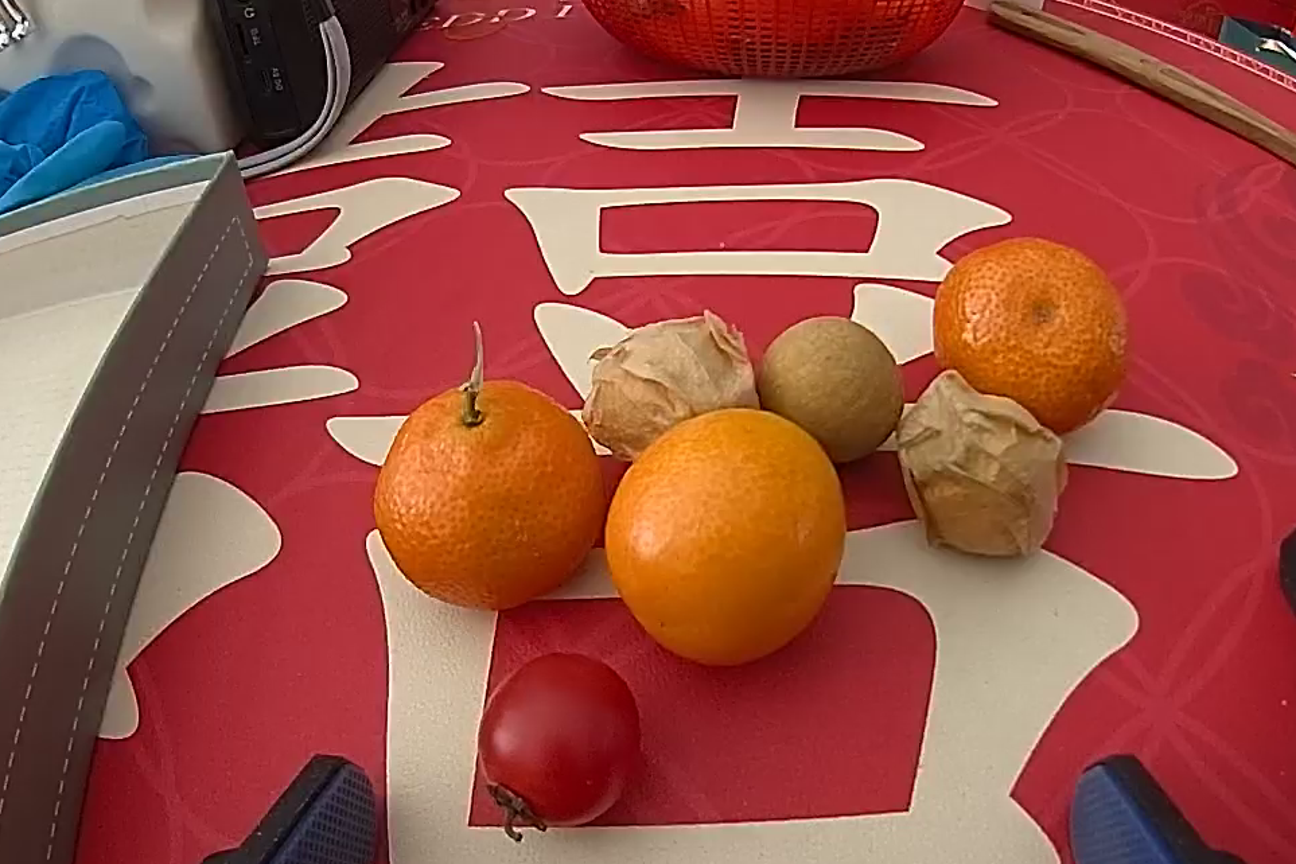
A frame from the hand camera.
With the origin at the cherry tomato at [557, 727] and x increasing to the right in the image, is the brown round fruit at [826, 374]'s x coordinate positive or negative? positive
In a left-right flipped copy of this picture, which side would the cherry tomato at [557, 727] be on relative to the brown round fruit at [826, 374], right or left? right
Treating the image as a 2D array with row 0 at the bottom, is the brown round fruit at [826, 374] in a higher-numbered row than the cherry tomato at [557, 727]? yes
